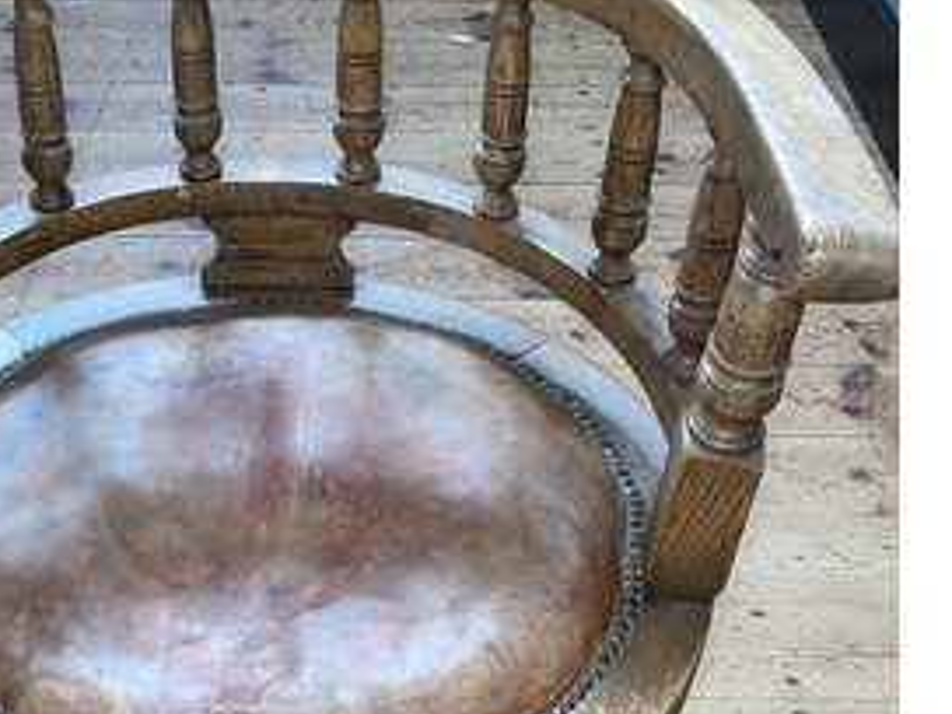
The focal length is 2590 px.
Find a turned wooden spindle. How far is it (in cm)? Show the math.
Location: (722, 432)
Opposite edges: (680, 596), (771, 250)
Size in the image = sqrt((771 - 680)^2 + (596 - 250)^2) = 358 px
True size ≈ 16.7 cm
Distance = focal length * true size / size in the image = 2590 * 16.7 / 358 = 120.8 cm
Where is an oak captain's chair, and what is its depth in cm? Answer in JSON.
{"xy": [264, 414], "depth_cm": 135.8}
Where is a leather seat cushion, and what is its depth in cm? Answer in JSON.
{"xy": [260, 547], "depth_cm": 128.5}
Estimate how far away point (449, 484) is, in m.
1.31
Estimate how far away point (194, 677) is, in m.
1.24
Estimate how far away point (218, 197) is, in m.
1.44
